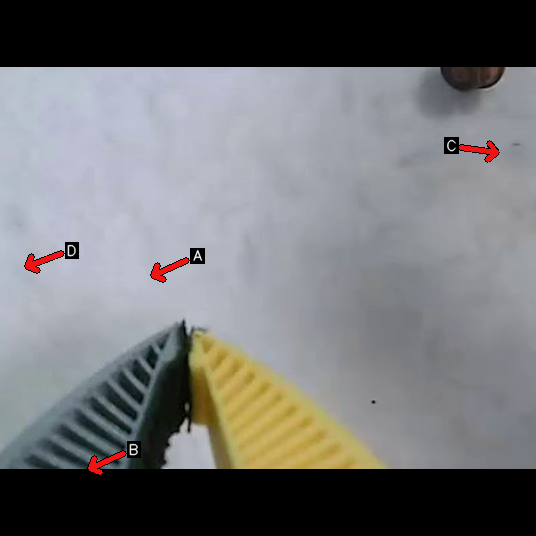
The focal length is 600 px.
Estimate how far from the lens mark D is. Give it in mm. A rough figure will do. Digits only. 177
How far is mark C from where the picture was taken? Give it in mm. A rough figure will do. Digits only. 185
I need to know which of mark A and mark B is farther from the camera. mark A
